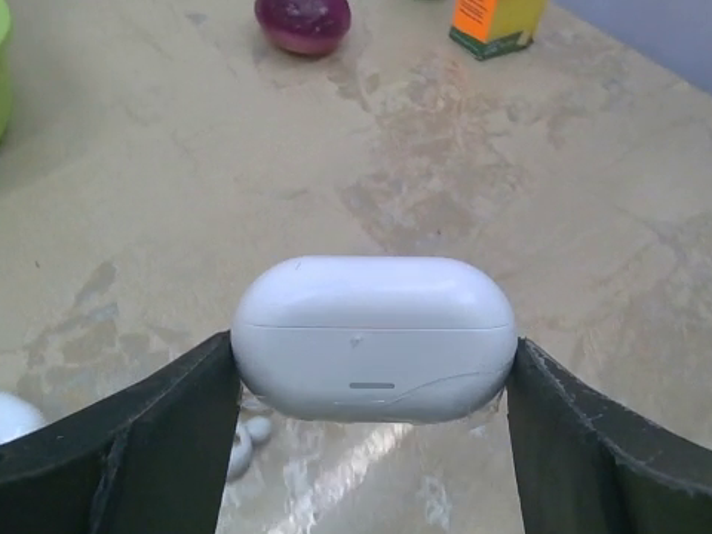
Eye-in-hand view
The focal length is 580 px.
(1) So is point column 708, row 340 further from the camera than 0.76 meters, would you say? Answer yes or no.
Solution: No.
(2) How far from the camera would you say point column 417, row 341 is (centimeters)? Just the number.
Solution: 12.8
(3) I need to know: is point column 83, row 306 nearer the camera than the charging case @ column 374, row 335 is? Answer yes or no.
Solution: No.
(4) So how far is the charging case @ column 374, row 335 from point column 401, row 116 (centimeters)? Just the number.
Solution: 37.0
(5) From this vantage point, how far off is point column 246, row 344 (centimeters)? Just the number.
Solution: 13.3
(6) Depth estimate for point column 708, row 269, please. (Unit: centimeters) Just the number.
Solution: 40.7
